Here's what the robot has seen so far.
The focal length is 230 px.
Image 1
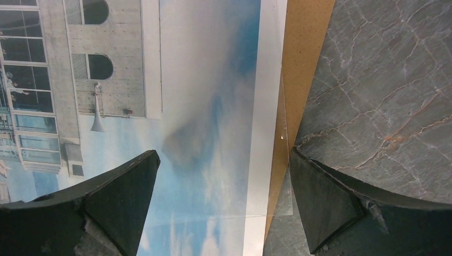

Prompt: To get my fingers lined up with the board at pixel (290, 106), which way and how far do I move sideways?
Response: 4.3cm right

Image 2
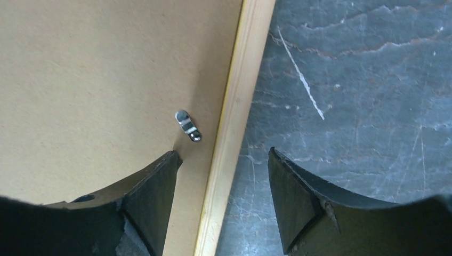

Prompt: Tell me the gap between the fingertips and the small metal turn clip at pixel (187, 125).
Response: 3.0cm

